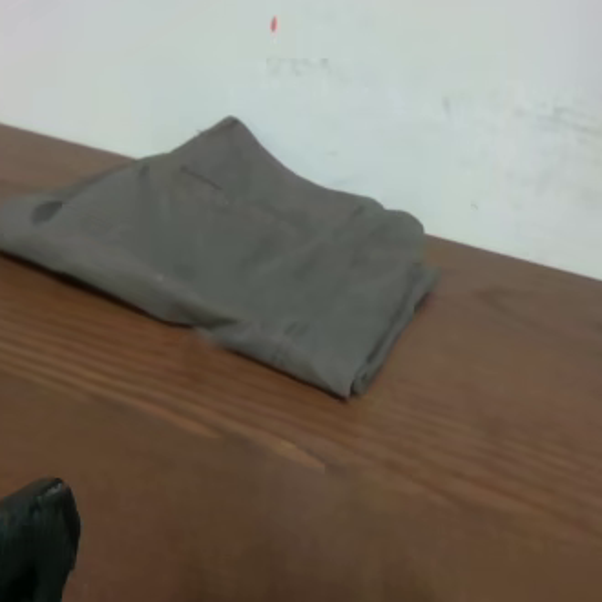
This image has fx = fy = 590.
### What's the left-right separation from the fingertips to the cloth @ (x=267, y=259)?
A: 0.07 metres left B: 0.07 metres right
A

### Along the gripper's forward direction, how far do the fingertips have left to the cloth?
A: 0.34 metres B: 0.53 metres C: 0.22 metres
A

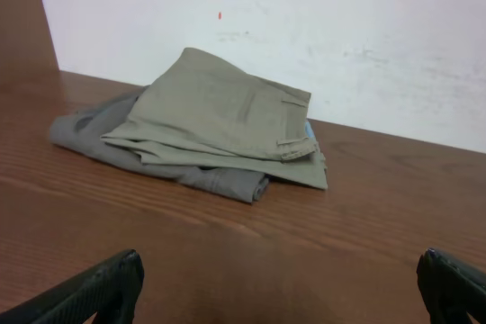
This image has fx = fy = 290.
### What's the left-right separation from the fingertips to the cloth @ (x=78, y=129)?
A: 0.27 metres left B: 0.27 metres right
A

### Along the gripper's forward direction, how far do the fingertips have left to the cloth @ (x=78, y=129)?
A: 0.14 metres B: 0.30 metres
B

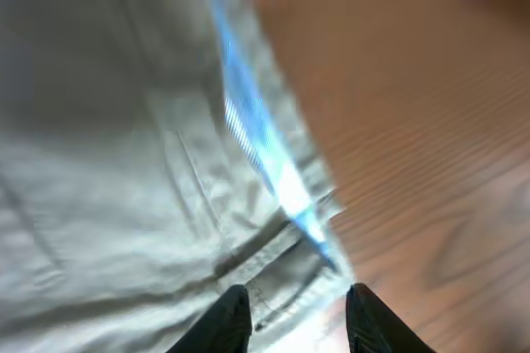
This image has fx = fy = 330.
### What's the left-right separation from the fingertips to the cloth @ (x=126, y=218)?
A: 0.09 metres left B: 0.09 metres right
A

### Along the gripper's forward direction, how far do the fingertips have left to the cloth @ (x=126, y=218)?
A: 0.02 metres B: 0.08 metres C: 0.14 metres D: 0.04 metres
B

